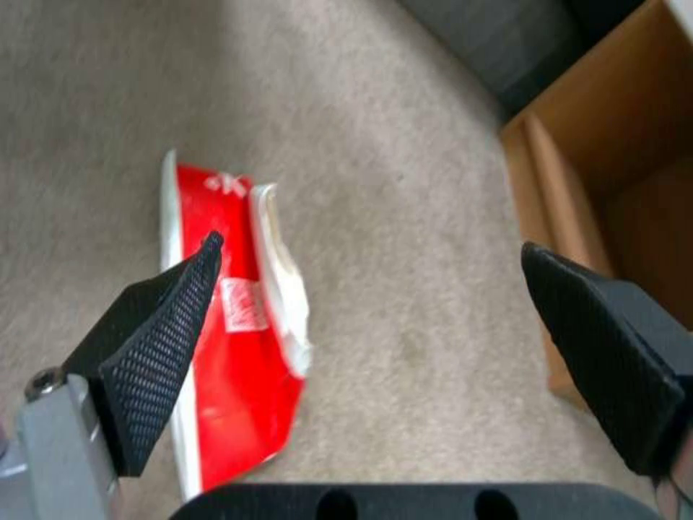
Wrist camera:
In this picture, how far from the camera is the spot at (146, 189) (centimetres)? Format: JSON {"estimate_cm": 25}
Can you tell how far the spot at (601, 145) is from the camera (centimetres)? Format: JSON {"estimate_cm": 67}
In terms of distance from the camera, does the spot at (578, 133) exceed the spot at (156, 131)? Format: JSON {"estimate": true}
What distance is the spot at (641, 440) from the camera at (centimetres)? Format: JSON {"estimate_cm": 8}
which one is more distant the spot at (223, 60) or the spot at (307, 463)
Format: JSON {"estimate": "spot at (223, 60)"}
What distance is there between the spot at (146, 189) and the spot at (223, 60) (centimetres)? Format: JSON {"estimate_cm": 13}
